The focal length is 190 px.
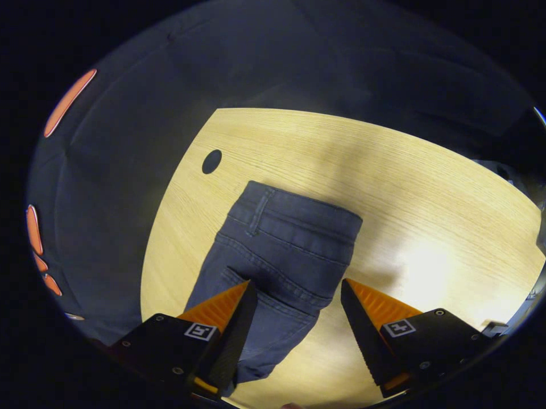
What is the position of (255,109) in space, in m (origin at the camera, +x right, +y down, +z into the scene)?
(-0.041, -0.216, 0.323)

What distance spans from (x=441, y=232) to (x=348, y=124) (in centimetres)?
19.4

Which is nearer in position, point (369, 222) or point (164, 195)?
point (369, 222)

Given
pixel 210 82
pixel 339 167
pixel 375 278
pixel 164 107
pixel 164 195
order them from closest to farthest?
pixel 375 278, pixel 339 167, pixel 164 107, pixel 210 82, pixel 164 195

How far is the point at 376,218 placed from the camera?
16.7 cm

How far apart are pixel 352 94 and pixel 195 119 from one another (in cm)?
51.5

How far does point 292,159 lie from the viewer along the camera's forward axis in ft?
0.791

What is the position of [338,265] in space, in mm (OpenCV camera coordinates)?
(61, 66, 156)

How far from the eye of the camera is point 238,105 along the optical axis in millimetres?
411

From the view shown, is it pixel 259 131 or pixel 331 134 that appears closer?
pixel 331 134

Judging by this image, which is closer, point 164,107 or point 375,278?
point 375,278

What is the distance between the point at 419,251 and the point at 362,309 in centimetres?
10.6

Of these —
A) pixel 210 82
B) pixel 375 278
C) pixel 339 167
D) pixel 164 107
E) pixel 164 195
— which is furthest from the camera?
pixel 164 195

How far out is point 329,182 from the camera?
0.206 meters

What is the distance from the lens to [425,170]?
14.9 cm

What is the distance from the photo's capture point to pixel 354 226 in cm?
16.5

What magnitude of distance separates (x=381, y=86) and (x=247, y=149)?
0.599 m

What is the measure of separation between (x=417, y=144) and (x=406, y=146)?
16mm

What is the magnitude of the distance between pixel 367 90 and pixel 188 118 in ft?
1.932

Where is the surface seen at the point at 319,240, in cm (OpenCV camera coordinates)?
(4.5, 4.0, 17.1)

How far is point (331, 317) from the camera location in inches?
6.11

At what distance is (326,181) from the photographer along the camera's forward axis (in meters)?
0.208

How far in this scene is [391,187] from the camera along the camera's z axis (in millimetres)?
167
